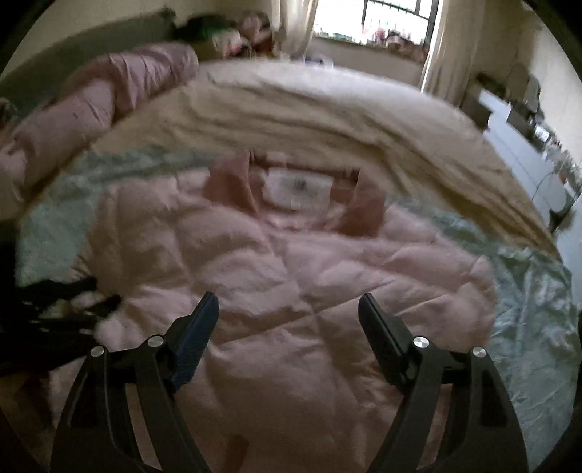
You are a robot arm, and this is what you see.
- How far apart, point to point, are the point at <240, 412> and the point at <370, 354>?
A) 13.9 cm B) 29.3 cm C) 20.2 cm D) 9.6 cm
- D
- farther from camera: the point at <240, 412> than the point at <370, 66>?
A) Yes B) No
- B
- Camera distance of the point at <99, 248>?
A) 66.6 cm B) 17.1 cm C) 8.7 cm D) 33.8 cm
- B
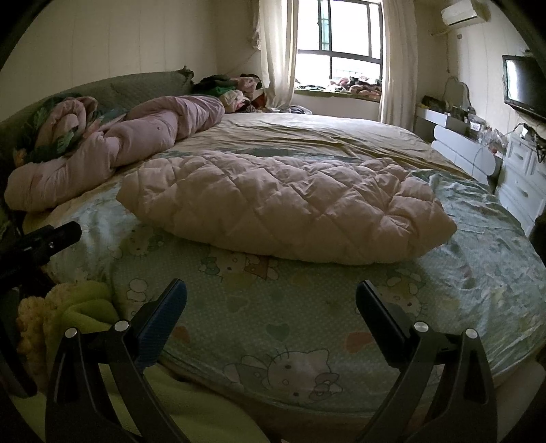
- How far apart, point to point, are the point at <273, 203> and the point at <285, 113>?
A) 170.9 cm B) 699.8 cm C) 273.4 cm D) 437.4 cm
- A
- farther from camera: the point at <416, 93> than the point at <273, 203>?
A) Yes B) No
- A
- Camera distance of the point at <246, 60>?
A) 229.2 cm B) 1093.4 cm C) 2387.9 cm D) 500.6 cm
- A
